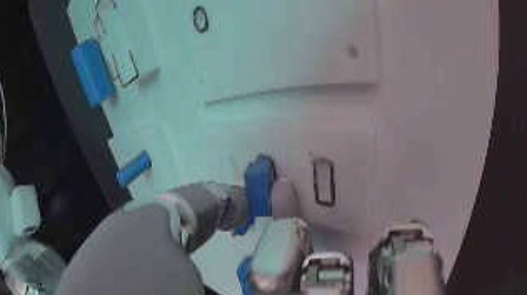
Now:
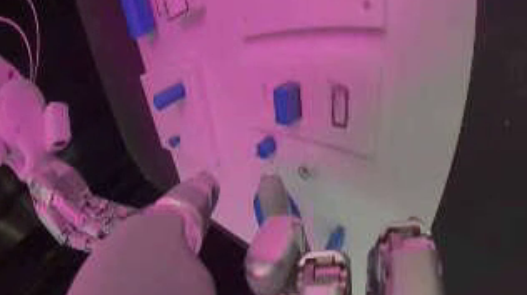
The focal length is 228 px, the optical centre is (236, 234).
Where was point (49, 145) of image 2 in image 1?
[20, 232]
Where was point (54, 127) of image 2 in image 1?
[23, 212]
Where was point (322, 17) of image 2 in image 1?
[294, 74]
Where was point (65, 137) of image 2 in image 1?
[35, 222]
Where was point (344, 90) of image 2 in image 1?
[328, 164]
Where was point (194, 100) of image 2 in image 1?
[161, 171]
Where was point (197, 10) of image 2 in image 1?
[151, 73]
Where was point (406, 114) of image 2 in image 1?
[407, 186]
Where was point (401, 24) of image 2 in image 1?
[399, 72]
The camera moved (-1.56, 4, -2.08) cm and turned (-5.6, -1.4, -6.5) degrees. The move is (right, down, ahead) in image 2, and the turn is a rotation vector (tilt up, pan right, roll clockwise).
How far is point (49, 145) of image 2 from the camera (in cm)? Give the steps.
In image 1: (20, 232)
Lens distortion: too large to triangulate
Depth by eye ≈ 22.6 cm
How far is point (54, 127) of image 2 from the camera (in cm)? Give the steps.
In image 1: (23, 212)
Lens distortion: too large to triangulate
Depth by eye ≈ 22.2 cm
